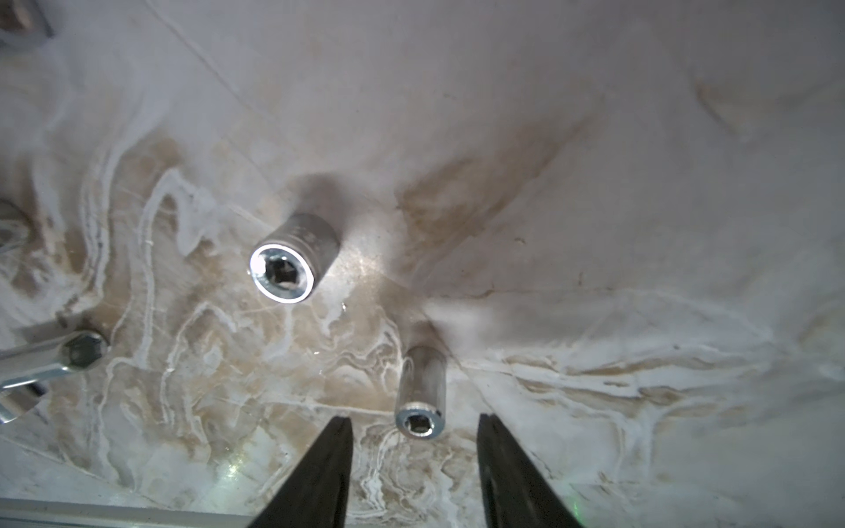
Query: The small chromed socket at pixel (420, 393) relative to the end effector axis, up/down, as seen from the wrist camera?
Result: Up 0.006 metres
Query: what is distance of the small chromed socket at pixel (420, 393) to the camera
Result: Around 0.100 metres
